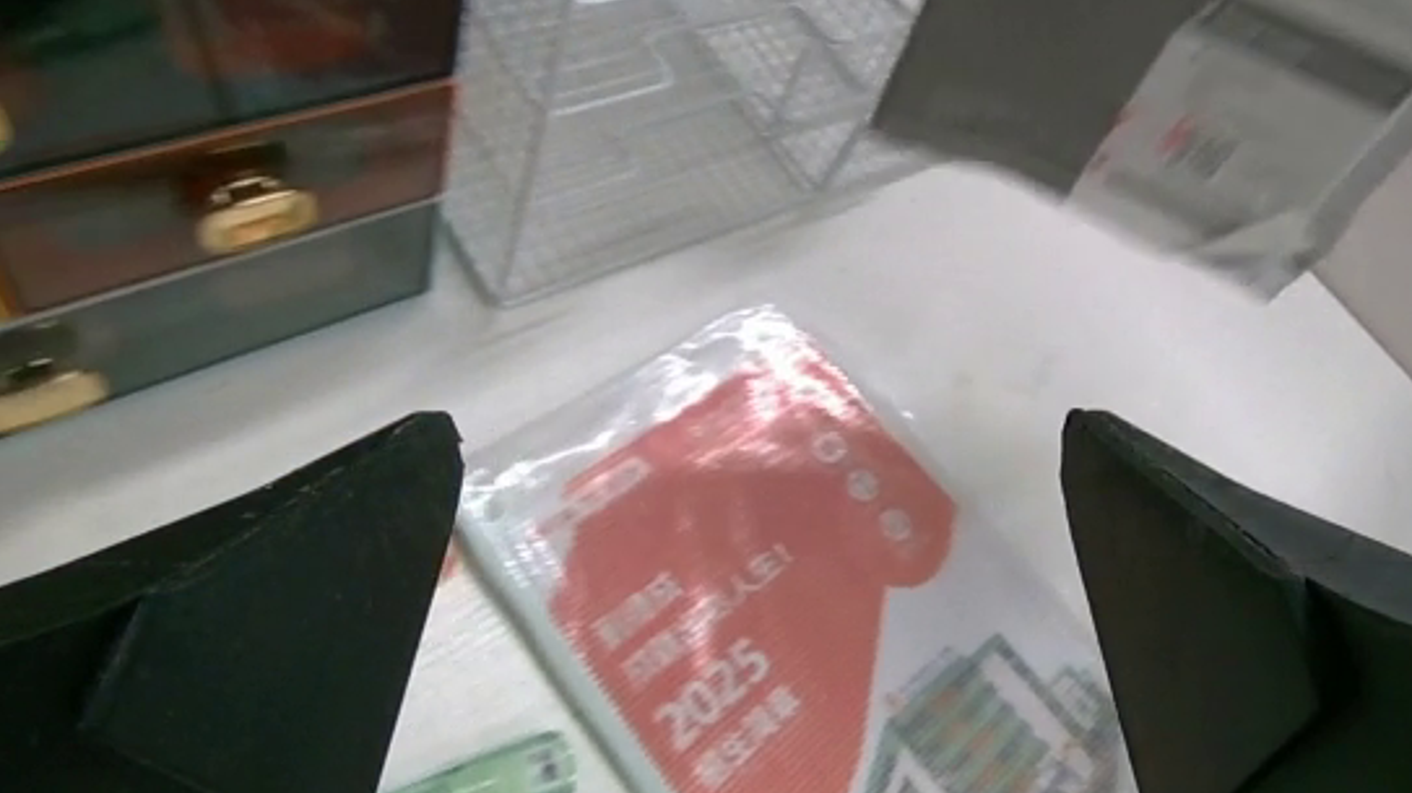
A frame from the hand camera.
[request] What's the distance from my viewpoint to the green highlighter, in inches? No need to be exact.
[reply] It's roughly 16 inches from the lens.
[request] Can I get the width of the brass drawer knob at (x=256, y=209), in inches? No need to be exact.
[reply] Around 1 inch across.
